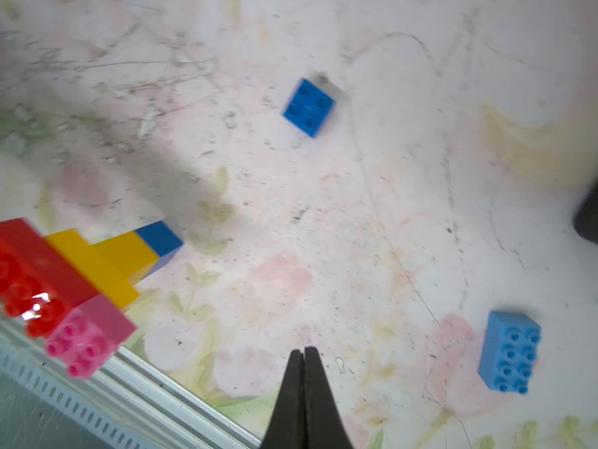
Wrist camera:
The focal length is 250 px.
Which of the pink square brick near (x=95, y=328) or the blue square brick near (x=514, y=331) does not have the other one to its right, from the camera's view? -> The blue square brick.
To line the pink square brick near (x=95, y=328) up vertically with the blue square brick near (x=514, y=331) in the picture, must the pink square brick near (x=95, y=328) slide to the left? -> No.
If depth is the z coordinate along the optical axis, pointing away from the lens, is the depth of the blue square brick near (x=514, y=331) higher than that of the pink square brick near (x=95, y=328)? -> Yes.
